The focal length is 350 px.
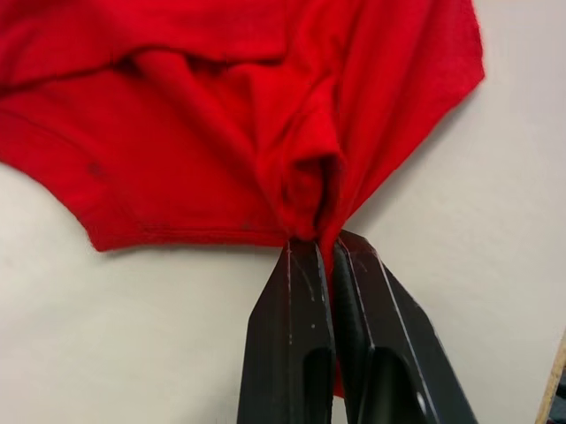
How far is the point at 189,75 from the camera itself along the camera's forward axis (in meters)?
0.12

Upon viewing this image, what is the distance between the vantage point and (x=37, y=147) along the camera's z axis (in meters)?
0.13

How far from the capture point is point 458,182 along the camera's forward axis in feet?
0.37

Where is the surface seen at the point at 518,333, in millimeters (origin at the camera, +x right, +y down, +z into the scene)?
(72, 38, 106)

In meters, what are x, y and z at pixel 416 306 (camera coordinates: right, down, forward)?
(0.025, 0.018, 0.065)

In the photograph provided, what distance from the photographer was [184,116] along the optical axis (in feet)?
0.41

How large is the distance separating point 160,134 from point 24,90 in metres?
0.06

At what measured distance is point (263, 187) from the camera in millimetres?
97

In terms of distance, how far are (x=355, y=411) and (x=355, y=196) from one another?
0.164 ft

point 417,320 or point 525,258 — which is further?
point 525,258

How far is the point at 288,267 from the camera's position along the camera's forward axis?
7.2cm

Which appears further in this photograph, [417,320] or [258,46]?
[258,46]

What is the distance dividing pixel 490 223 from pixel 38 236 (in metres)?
0.16

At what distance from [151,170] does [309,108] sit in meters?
0.06

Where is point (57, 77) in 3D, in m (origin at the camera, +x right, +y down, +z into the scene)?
(-0.087, -0.052, 0.133)

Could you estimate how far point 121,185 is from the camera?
0.12m

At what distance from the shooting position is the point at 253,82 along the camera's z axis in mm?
115

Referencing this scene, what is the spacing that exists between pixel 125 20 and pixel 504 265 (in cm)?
15.5

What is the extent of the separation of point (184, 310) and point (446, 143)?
0.345 feet

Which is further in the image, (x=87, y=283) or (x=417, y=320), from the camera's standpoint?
(x=87, y=283)

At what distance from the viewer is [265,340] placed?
6.0cm
